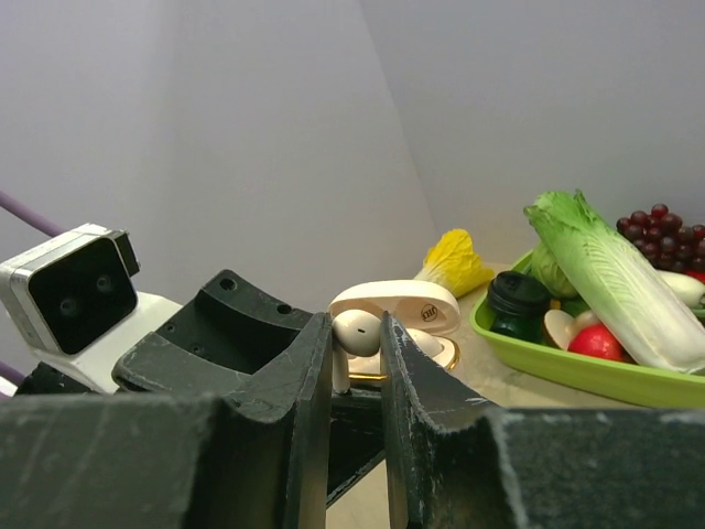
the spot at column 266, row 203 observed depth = 30.6 in
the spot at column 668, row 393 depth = 17.3 in
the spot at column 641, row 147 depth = 23.2 in
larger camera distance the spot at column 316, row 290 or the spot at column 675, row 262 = the spot at column 316, row 290
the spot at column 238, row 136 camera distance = 29.0 in
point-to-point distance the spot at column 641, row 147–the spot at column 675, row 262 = 6.5 in
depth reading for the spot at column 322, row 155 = 32.7 in
